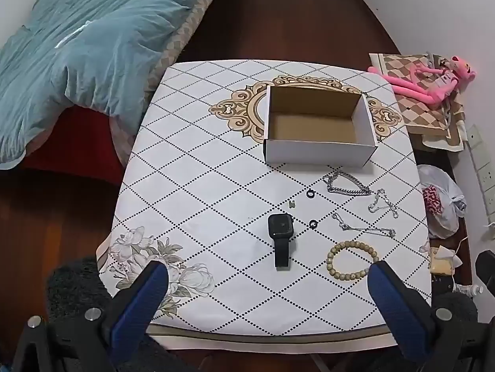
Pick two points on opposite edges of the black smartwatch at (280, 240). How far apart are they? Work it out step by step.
Actual size: about 7.6 cm
Endpoints: (279, 214), (283, 267)
Apparent size = sqrt((283 - 279)^2 + (267 - 214)^2) = 53 px
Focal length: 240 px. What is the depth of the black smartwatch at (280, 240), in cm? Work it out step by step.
Depth = focal length * actual size / apparent size = 240 * 7.6 / 53 = 34.4 cm
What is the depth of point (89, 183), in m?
0.868
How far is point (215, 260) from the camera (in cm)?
35.5
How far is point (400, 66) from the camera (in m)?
0.870
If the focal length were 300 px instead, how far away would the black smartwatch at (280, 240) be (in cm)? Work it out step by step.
Depth = focal length * actual size / apparent size = 300 * 7.6 / 53 = 43.0 cm
